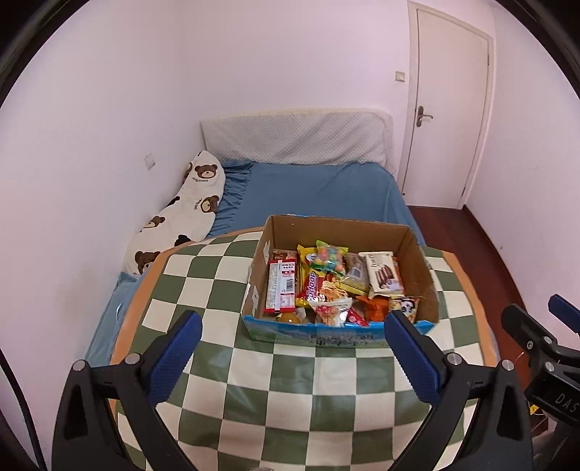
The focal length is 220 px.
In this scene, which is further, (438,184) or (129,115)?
(438,184)

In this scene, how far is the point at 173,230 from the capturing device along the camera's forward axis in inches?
41.60

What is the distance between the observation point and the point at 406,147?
5.251 ft

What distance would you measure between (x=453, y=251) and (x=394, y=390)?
5.441 feet

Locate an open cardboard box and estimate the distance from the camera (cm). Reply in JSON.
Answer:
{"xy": [417, 254], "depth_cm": 43.2}

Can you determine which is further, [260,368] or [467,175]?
[467,175]

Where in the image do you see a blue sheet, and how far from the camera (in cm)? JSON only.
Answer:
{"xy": [312, 192], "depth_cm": 137.7}

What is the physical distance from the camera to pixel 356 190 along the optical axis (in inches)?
53.32

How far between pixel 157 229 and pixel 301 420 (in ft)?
3.60

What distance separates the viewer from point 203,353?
36.7cm

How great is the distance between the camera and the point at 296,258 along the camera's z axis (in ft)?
1.70

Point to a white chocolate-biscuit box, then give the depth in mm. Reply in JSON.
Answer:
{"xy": [384, 277], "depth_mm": 426}

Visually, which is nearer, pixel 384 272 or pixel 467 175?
pixel 384 272

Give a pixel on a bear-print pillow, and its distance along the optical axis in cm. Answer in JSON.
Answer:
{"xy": [181, 221], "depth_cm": 111.9}

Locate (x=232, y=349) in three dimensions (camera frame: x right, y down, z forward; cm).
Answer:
(-11.6, 20.0, 38.3)

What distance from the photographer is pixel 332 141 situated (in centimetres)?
157.8

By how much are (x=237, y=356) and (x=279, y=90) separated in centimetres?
172.8

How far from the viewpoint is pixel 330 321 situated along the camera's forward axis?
380 mm

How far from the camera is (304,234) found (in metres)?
0.51

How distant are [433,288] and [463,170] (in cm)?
205.3

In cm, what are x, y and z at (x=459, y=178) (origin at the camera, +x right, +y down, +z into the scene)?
(165.4, -66.7, 168.8)

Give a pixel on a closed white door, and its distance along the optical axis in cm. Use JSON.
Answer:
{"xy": [450, 109], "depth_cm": 126.8}

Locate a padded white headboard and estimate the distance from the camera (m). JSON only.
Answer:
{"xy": [294, 140], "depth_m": 1.595}
